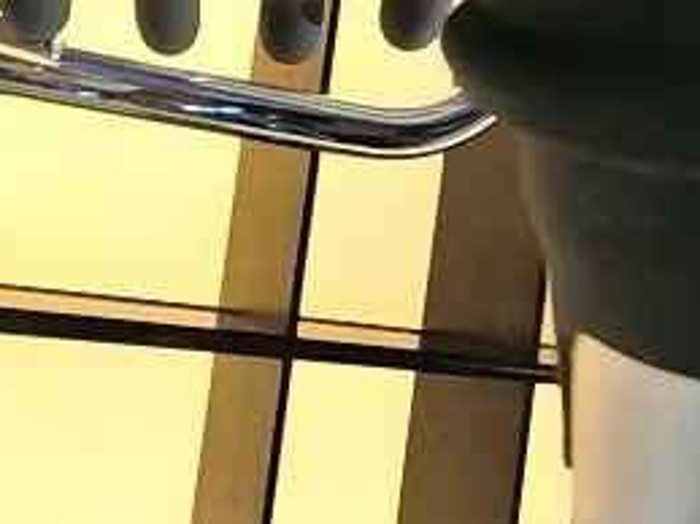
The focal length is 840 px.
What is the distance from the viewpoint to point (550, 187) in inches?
2.80

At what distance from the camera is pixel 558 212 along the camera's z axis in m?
0.07

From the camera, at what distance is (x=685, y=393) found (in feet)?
0.24

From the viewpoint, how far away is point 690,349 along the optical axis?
7.1 cm

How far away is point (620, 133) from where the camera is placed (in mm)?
64

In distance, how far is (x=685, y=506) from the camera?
7.7 cm

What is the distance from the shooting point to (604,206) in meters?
0.07

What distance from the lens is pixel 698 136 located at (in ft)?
0.20

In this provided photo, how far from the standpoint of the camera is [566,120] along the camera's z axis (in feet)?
0.21
